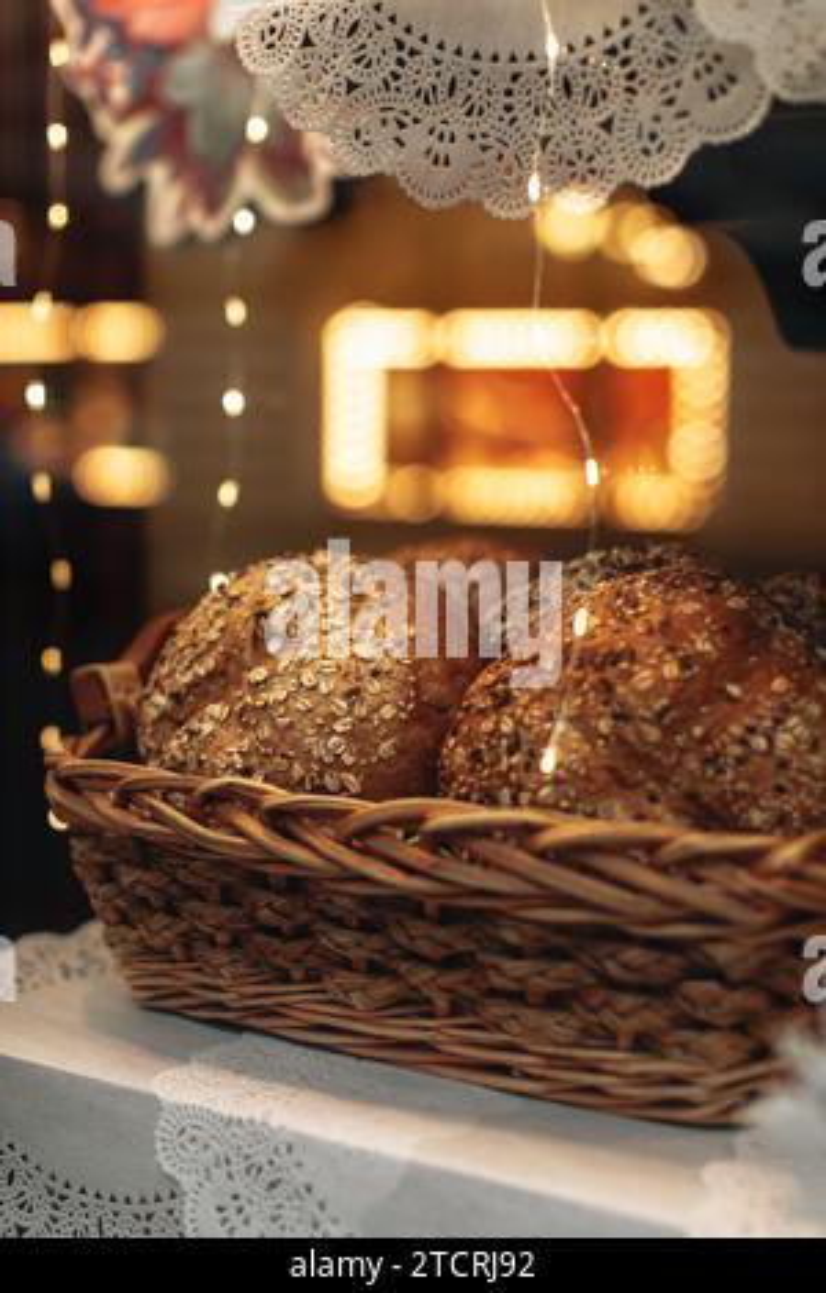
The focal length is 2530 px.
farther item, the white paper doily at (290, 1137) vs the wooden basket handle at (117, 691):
The wooden basket handle.
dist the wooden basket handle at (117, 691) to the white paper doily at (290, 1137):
0.3 meters.
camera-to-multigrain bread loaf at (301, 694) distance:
1.3 meters.
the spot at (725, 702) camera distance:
1.2 meters.
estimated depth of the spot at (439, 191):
1.3 meters.
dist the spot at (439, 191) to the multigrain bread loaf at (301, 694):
0.3 meters.
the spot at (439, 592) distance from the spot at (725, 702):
0.2 meters.
